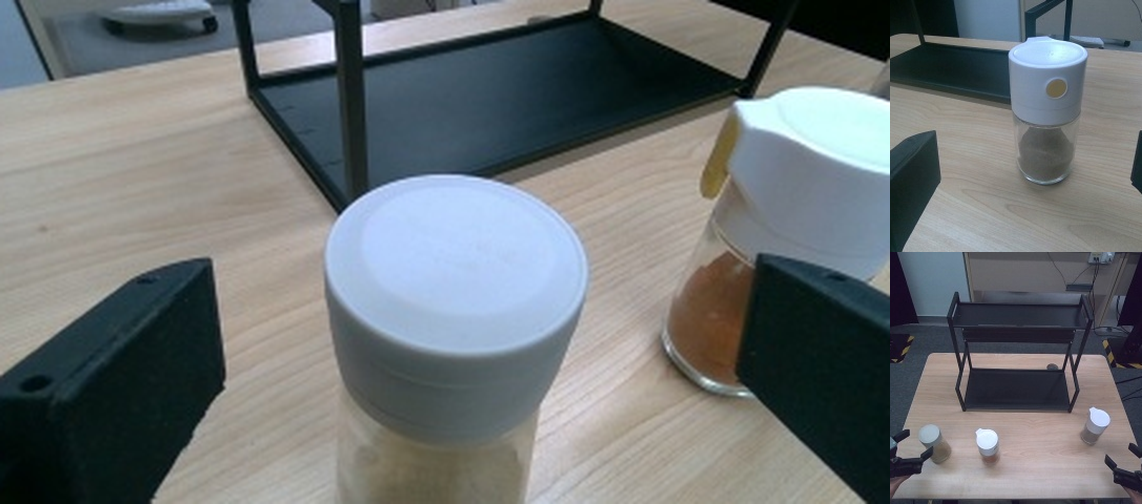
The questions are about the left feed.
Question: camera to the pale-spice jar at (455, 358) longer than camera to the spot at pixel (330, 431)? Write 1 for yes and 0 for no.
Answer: 0

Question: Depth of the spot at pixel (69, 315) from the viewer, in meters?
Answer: Around 0.305 m

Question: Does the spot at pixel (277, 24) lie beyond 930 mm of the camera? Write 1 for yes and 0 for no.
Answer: 1

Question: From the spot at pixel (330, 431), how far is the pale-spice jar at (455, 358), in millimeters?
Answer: Around 166 mm

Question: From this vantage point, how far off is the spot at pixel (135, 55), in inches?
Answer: Around 73.9 in

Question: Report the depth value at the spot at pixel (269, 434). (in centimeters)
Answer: Around 26.0 cm

